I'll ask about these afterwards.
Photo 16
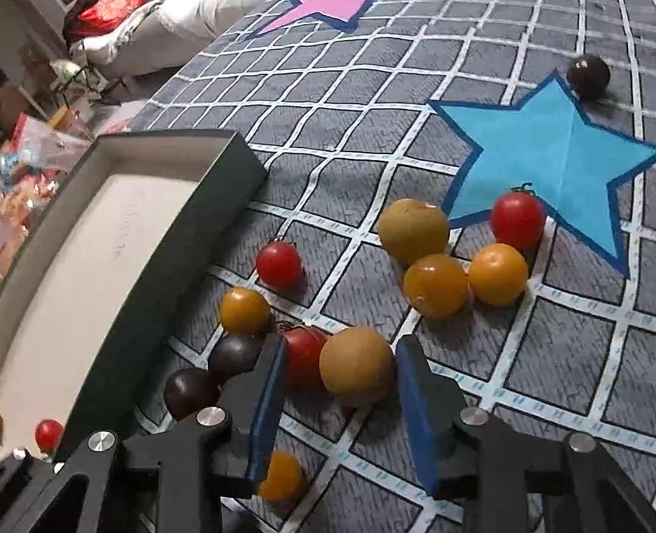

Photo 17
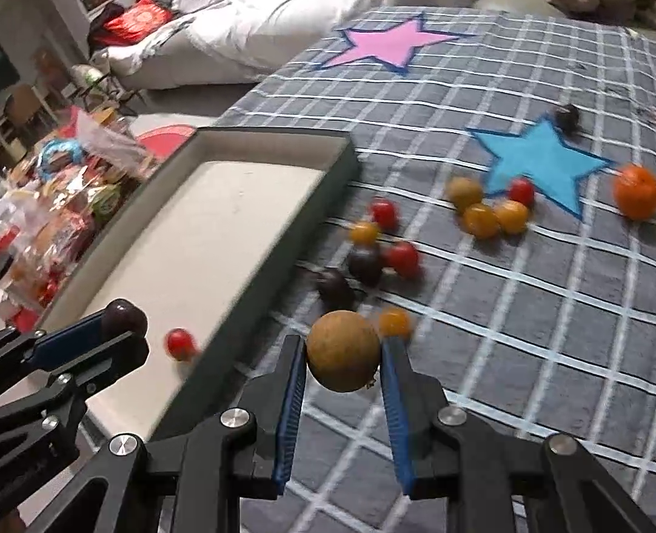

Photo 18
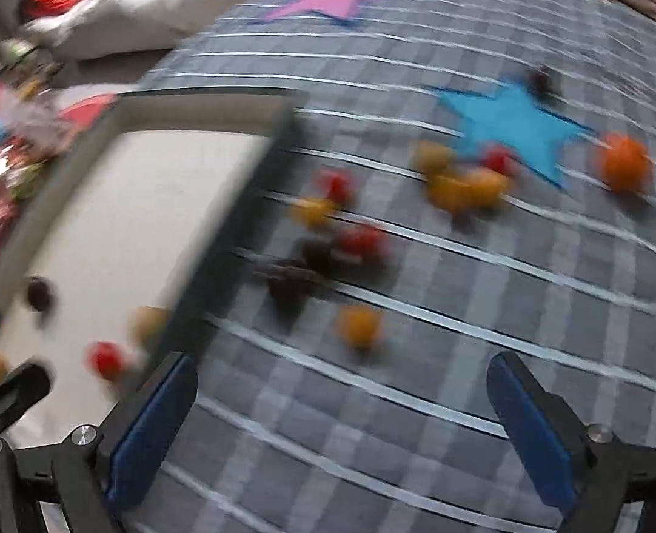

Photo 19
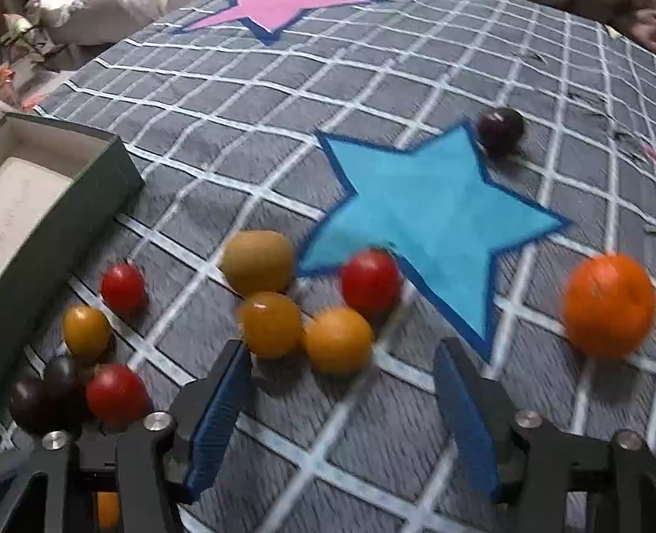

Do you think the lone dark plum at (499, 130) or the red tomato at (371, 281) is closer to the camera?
The red tomato is in front.
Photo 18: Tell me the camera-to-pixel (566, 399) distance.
I'd estimate 14.3 cm.
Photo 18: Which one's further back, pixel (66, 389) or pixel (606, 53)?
Pixel (606, 53) is farther.
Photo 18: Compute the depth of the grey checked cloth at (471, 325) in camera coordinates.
Looks like 17.2 cm.
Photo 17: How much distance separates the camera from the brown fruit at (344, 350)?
The depth is 11.2 cm.
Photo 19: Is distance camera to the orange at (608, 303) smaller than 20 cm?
yes
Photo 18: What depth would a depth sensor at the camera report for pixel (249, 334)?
The depth is 19.2 cm.
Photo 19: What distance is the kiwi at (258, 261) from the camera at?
13.3 cm, roughly.
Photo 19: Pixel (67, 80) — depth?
It's about 28.2 cm away.
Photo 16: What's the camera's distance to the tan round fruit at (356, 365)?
Looks like 11.1 cm.
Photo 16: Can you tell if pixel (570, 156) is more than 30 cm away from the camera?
no
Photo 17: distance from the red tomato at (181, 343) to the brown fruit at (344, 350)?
approx 16.4 cm
